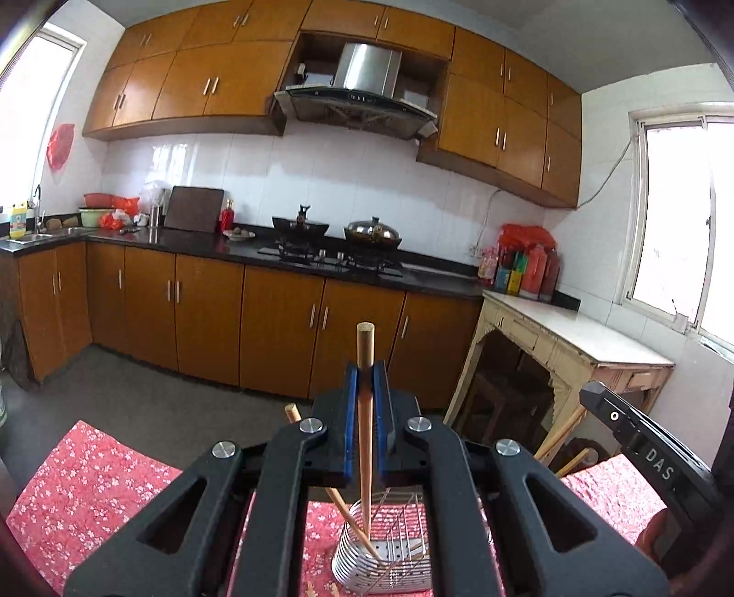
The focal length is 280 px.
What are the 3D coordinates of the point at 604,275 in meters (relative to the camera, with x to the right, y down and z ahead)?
(1.391, -0.133, 1.213)

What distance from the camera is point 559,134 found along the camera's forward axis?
1.309 meters

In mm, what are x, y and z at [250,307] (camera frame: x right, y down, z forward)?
(-527, 40, 1214)

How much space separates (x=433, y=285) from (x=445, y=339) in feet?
0.897

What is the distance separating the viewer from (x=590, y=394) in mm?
133

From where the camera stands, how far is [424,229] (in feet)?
5.783

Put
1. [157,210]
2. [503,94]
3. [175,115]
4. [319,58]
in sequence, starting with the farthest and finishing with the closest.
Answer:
[157,210] > [319,58] > [503,94] > [175,115]

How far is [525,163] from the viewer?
134.9cm

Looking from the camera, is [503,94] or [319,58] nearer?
[503,94]

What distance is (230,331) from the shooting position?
4.054 feet

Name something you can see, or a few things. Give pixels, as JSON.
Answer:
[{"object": "pale chopstick", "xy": [365, 413]}, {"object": "wire utensil basket", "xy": [390, 565]}, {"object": "red-cloth counter", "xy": [92, 481]}]

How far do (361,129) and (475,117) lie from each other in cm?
69.4

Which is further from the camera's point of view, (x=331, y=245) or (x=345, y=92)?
(x=331, y=245)

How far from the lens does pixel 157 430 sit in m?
0.862

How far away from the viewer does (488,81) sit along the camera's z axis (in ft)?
3.899

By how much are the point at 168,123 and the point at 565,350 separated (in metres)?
2.219

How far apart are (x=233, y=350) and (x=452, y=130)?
1587 millimetres

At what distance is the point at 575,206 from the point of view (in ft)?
4.782
